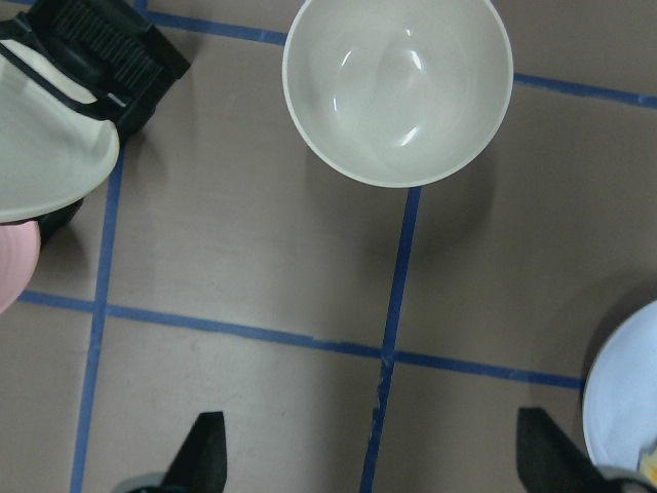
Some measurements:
**How far back from the lens is the plate seen at x=619, y=411 (cm)?**
Roughly 39.5 cm

**Should the end effector go left or right so it's aligned with the plate seen at x=619, y=411?**
Right

